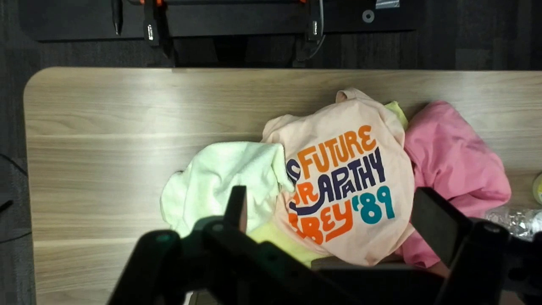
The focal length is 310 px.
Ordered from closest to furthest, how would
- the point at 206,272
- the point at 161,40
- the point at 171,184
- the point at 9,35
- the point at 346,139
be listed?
the point at 206,272 → the point at 161,40 → the point at 346,139 → the point at 171,184 → the point at 9,35

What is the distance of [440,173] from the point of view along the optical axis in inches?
19.94

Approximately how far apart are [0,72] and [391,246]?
1.459 metres

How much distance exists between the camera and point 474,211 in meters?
0.528

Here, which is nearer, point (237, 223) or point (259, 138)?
point (237, 223)

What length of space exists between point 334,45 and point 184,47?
1.978 ft

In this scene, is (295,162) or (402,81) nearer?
(295,162)

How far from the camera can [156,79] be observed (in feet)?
1.654

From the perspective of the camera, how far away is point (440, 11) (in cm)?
130.3

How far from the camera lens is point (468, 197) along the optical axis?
52.7 centimetres

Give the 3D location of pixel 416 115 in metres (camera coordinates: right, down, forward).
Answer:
(0.249, -0.066, 0.537)

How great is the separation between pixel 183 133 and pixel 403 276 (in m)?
0.466

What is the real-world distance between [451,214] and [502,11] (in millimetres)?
1642

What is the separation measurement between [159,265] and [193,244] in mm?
20

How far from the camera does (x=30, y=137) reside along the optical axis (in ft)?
1.606

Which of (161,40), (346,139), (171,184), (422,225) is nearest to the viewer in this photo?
(422,225)

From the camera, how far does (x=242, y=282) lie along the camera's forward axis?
94 mm

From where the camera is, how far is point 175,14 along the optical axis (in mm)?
459

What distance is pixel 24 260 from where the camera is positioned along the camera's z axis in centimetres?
121.0

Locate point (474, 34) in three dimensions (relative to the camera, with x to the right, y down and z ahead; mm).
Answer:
(864, -512, 1327)

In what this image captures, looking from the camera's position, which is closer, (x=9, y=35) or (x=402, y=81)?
(x=402, y=81)

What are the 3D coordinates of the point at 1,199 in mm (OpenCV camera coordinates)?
(-1039, 175, 1193)

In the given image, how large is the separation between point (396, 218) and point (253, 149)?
0.253 metres
